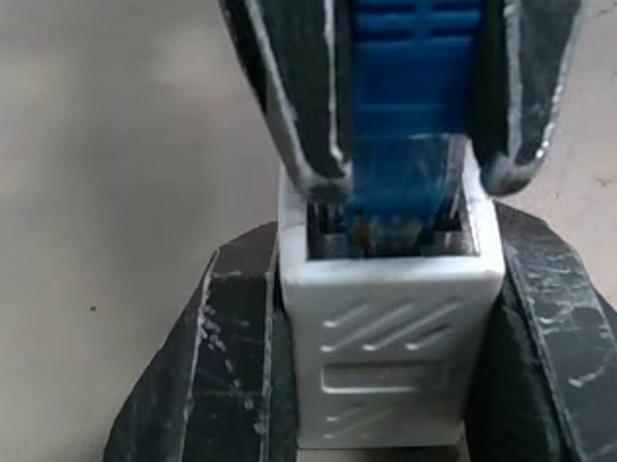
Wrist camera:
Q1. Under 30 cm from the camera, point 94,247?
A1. yep

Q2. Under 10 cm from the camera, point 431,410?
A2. yep

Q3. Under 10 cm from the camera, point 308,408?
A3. yep

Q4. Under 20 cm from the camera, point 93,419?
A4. yep

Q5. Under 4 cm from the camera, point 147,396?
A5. nope

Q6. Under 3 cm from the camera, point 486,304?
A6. nope

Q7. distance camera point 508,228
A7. Depth: 8 cm.

